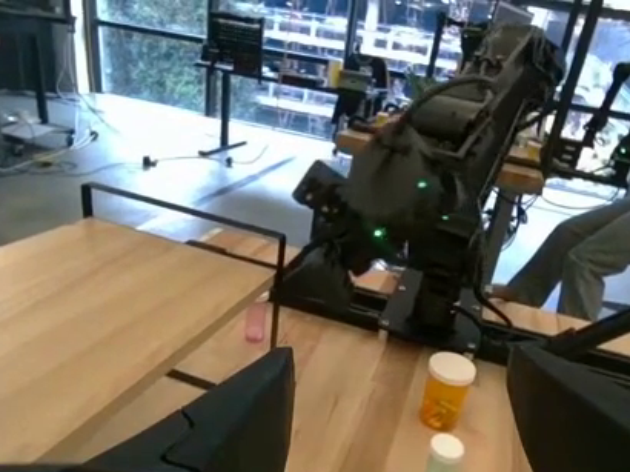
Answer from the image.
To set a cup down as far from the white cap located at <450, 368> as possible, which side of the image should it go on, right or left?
left
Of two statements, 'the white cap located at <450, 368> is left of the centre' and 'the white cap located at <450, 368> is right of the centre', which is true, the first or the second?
the second
